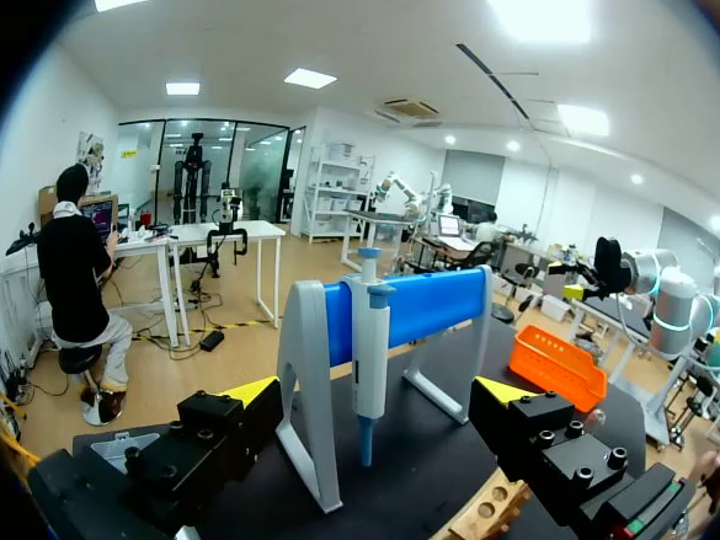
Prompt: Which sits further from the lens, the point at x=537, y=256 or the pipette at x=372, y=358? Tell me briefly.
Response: the point at x=537, y=256

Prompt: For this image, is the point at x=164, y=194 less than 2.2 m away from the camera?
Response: no

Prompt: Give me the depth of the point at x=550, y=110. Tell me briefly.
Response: Somewhere near 2.04 m.

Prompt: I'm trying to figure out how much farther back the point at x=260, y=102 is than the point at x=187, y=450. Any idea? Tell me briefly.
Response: Something like 3.90 m.

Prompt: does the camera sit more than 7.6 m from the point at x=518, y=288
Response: no

